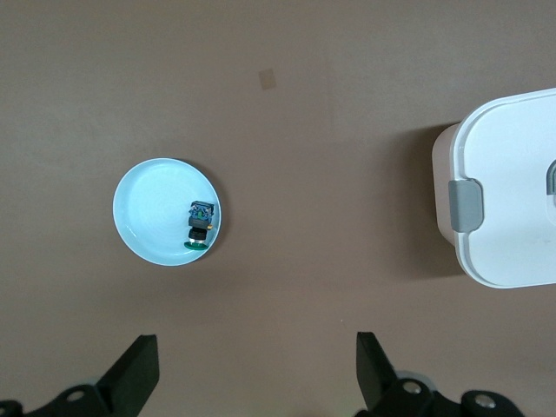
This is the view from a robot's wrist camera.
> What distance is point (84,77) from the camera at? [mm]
545 millimetres
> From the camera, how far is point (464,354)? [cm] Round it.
61 centimetres
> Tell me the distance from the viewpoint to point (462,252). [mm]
418 millimetres
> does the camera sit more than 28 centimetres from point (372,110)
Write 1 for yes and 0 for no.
1
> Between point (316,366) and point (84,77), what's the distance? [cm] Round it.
64 centimetres
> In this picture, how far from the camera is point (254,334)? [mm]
617 millimetres
